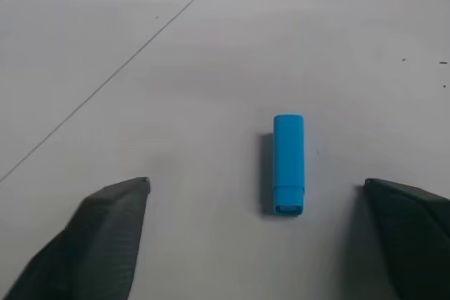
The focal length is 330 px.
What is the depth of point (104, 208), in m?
0.073
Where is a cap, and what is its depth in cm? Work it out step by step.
Location: (290, 165)
Edge pixels: (288, 115), (288, 216)
Size in pixels = 216 - 115 = 101 px
Actual size ≈ 3.3 cm
Depth = focal length * actual size / size in pixels = 330 * 3.3 / 101 = 10.8 cm
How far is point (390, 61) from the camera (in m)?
0.138
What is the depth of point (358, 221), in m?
0.102
